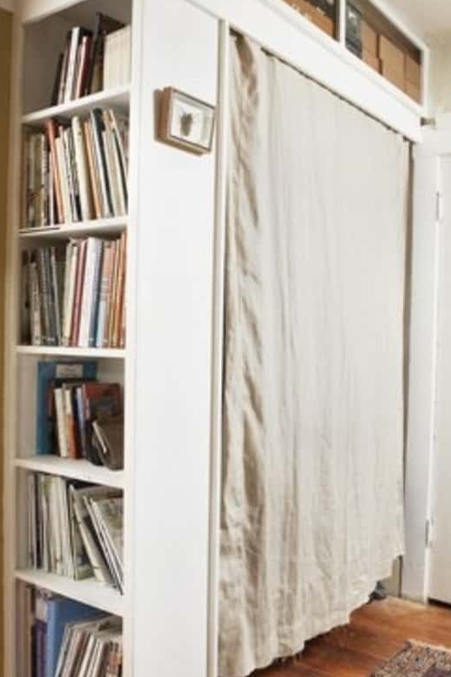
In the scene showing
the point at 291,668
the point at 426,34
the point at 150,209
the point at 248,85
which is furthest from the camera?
the point at 426,34

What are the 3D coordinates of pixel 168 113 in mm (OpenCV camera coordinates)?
(-141, -554, 1654)

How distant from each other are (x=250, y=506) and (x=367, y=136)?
149cm

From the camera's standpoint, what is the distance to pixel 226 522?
6.43 ft

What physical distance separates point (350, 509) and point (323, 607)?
363mm

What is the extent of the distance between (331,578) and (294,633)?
0.26m

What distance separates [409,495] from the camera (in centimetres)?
297

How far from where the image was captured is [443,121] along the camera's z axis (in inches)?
115

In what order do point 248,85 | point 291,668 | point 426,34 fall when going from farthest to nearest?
point 426,34 → point 291,668 → point 248,85

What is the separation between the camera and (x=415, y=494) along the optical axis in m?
2.96

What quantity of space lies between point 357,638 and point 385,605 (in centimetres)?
39

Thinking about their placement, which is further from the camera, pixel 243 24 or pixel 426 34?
pixel 426 34

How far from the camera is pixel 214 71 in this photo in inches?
72.7

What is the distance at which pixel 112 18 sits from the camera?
1928 mm

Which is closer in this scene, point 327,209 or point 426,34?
point 327,209

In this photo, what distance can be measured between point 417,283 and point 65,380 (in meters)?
1.70

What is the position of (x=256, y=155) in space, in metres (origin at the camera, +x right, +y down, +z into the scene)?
(0.09, -0.55, 2.01)

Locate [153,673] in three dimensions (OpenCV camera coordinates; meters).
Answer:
(-0.18, 0.84, 1.67)

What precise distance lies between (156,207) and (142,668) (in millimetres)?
1135

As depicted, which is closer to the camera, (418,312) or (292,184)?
(292,184)

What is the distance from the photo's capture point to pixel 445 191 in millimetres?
2920

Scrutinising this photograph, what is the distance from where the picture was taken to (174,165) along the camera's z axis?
5.65 ft

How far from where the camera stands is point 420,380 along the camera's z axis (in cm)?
296
